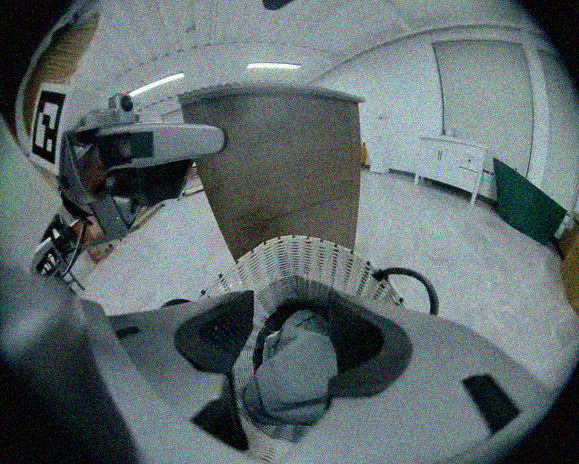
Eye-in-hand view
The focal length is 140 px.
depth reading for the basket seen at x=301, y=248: 354 millimeters
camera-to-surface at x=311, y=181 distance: 359 millimeters
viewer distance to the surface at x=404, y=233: 871 millimeters
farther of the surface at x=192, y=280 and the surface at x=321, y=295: the surface at x=192, y=280
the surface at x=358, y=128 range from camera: 347 millimeters
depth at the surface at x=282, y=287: 423 millimeters
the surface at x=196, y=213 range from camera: 1948 millimeters
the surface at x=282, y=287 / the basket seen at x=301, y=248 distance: 158 millimeters
